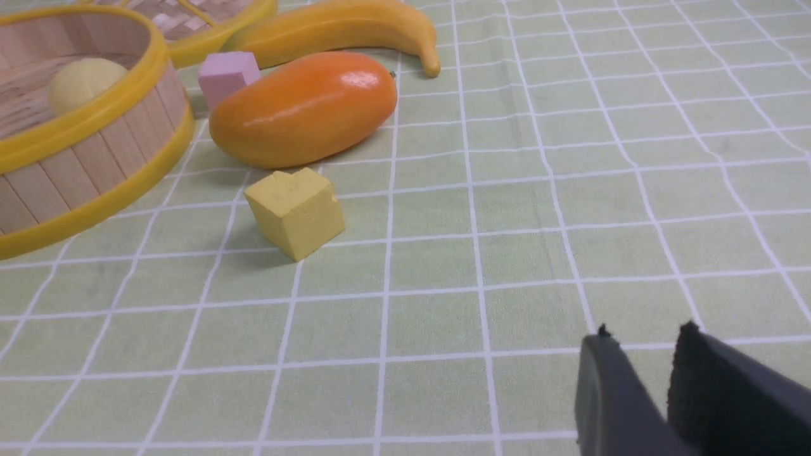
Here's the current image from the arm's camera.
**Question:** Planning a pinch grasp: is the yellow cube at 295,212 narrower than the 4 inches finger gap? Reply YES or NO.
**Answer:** YES

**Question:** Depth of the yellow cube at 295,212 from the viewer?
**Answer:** ~0.305 meters

